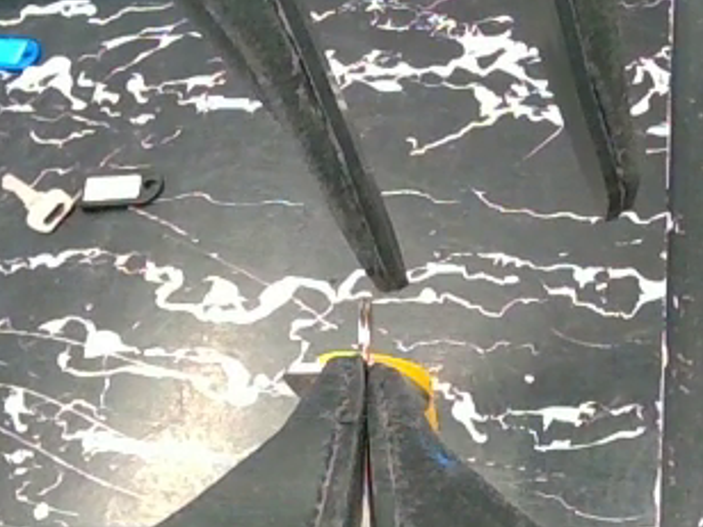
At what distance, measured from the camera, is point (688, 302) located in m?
0.38

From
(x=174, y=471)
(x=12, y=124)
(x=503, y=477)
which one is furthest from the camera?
(x=12, y=124)

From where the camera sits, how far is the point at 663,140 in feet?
1.36

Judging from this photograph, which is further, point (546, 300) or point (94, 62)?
point (94, 62)

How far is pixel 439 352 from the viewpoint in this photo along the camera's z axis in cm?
38.7

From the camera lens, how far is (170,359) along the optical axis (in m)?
0.41

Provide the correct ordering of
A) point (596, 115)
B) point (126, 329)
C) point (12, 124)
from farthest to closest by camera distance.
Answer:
point (12, 124) > point (126, 329) > point (596, 115)

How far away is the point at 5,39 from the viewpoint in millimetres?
545

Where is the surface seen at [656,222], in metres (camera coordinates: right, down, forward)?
(0.136, -0.018, 0.394)

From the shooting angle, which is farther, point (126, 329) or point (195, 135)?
point (195, 135)

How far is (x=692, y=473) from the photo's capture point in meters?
0.34

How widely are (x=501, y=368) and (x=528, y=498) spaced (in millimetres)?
56

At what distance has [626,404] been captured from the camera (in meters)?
0.36

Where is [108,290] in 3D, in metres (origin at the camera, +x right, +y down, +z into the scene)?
(-0.119, 0.014, 0.441)

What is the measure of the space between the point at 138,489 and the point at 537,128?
24.9 cm

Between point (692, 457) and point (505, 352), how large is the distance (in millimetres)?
85

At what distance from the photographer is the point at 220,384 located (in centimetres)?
40.2

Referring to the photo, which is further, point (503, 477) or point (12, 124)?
point (12, 124)

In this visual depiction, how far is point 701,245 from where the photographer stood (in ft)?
1.27

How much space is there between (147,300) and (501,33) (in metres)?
0.23

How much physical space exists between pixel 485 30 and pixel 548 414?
0.701 feet

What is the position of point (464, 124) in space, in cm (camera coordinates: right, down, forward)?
(5.6, -6.9, 44.4)

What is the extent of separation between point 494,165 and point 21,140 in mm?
265
